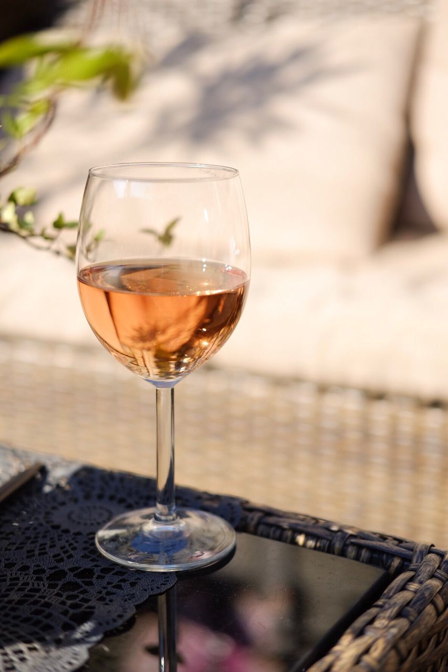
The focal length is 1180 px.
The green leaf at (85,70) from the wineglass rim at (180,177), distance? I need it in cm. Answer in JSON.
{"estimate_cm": 14.5}

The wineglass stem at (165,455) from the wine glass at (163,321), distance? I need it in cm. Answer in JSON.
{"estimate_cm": 7.1}

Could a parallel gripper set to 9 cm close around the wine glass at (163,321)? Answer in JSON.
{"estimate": true}

